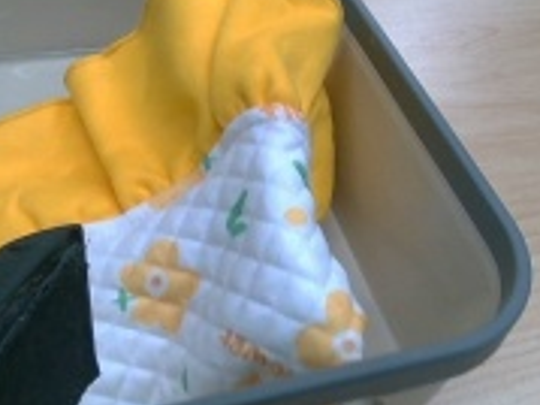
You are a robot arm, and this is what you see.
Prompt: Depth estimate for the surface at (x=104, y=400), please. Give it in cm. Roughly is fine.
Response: Its depth is about 21 centimetres.

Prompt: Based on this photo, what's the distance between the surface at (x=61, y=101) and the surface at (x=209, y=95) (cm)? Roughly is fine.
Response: ~8 centimetres

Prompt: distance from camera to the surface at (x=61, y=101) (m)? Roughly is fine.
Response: 0.28 metres or so.

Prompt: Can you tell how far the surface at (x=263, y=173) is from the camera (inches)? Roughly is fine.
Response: The depth is 8 inches.

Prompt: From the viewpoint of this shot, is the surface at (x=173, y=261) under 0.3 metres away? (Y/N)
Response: Y

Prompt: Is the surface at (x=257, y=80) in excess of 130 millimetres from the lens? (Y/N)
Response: Y

